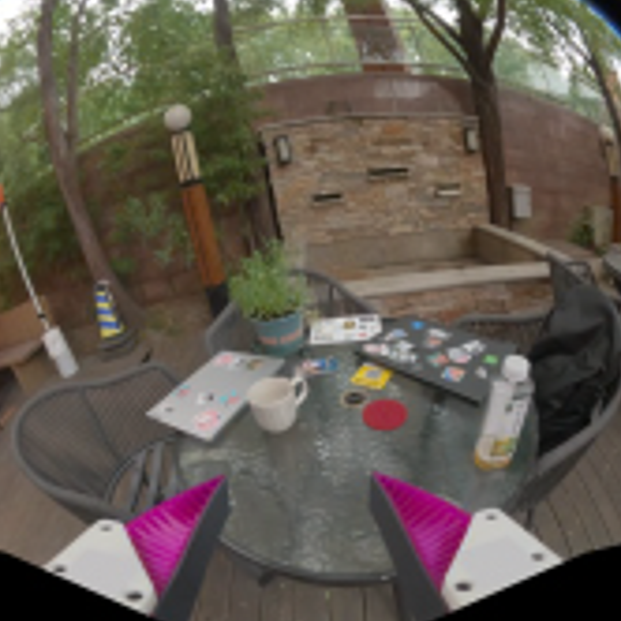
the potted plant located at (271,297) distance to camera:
83.0 cm
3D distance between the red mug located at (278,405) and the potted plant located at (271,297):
33.6 cm
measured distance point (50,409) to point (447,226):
399.2 cm
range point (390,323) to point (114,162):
331.7 cm
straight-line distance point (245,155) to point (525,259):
284.1 cm
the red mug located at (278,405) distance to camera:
56.7 cm
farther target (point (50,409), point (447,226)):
Point (447,226)
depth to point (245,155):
284.6 cm
